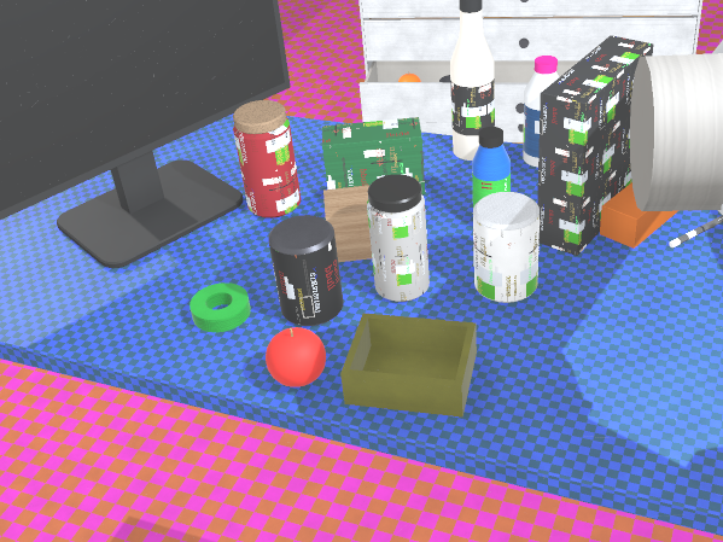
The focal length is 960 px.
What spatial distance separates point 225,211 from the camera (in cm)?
130.7

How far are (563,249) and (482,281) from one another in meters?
0.135

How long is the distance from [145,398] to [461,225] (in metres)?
1.275

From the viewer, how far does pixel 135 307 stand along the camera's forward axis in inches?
45.88

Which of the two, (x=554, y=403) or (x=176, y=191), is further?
(x=176, y=191)

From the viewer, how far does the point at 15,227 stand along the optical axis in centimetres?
133.3

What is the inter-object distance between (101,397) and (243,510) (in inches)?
20.57

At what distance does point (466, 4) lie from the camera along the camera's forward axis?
48.95 inches

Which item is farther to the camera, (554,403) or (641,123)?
(554,403)

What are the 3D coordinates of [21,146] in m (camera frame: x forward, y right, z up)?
(1.157, -0.410, 0.150)

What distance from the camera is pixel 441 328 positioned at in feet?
3.367

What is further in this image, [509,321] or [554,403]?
[509,321]

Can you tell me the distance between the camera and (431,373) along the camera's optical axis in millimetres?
1023

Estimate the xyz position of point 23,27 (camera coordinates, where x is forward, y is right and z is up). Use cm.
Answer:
(109.8, -38.6, 27.9)

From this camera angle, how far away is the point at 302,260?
104.5 centimetres

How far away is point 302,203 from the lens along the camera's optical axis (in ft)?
4.320

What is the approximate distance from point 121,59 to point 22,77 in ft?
0.421
